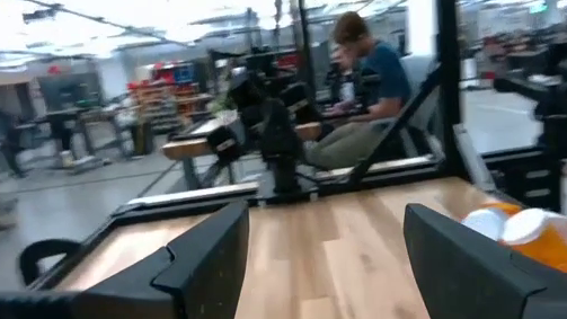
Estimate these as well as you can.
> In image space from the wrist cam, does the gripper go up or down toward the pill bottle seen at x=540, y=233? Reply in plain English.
Needs to go down.
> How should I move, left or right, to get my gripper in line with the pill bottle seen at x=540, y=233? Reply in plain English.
Pretty sure it's right.
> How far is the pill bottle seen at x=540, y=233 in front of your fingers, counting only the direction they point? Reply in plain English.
Still 19.7 cm.
